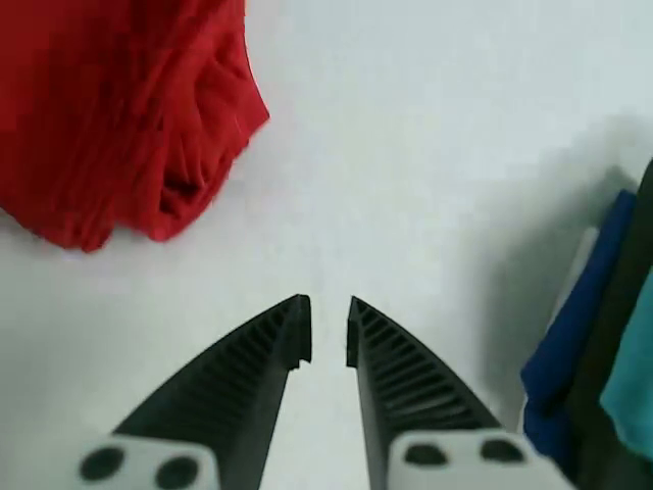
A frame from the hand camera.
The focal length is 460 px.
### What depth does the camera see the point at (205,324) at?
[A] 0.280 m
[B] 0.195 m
B

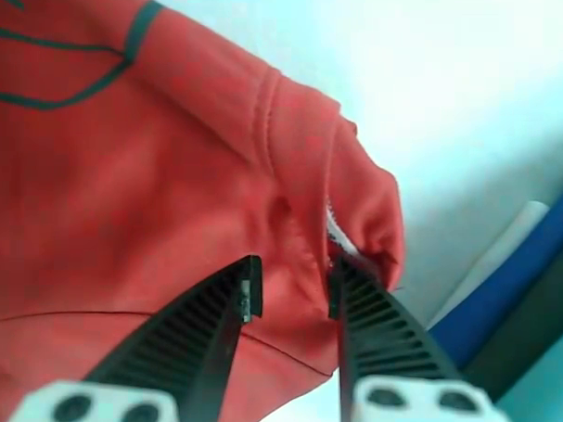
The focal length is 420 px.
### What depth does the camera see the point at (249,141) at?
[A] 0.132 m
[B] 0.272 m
A

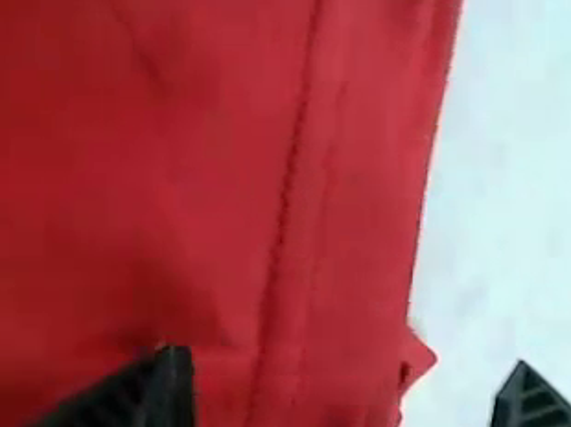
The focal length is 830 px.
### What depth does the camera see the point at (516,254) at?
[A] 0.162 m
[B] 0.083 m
A

